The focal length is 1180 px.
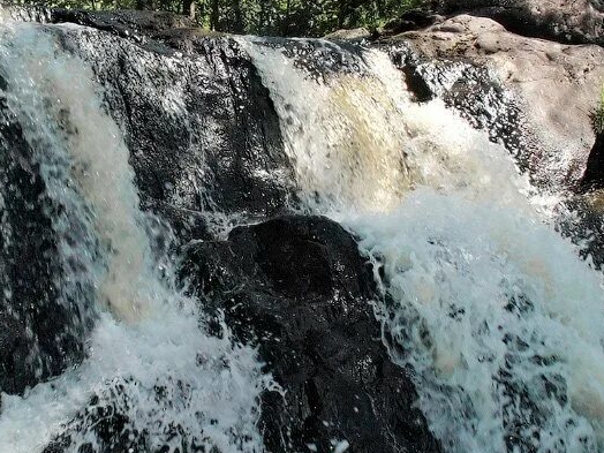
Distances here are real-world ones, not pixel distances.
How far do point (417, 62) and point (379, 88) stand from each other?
58 centimetres

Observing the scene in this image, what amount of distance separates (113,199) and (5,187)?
728mm

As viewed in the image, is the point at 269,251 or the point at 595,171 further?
the point at 595,171

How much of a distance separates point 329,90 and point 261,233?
2.35 metres

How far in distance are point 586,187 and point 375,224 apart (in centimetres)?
251

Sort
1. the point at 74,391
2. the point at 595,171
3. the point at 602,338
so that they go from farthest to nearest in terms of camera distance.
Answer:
the point at 595,171, the point at 602,338, the point at 74,391

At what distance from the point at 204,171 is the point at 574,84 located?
3771 mm

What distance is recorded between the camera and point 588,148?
10079 mm

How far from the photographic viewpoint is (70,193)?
760cm

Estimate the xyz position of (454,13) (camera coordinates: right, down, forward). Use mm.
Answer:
(1457, -2033, 11402)

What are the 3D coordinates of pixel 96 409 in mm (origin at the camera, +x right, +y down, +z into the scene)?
(-1092, 973, 6232)

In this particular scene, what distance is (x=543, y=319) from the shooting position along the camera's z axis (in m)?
7.70

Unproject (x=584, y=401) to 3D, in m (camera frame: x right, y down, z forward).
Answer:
(1.73, 1.07, 7.23)

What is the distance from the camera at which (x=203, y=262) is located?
279 inches

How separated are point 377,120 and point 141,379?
3.64 meters

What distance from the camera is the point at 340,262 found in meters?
7.18

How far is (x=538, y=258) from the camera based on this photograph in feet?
26.8

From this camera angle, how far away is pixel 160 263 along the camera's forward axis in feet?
24.6

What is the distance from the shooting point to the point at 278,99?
8.97 metres

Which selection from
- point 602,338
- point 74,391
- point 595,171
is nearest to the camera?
point 74,391

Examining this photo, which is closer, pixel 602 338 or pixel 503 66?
pixel 602 338

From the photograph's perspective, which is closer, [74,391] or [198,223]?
[74,391]

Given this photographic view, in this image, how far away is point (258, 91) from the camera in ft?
29.4
